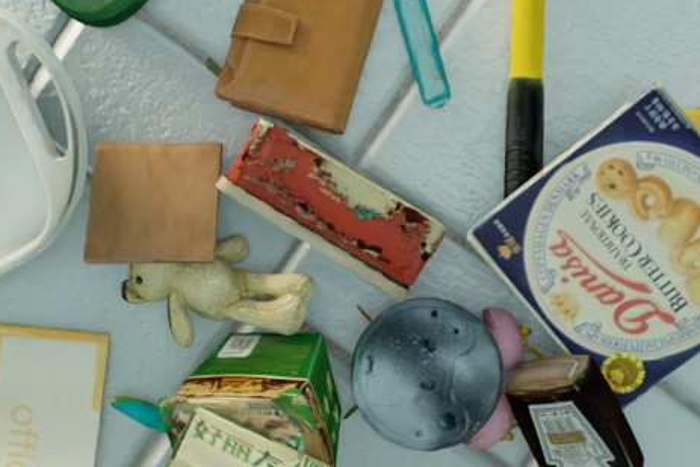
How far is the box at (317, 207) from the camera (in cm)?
106.6
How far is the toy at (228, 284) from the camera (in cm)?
106.7
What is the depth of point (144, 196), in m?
1.064
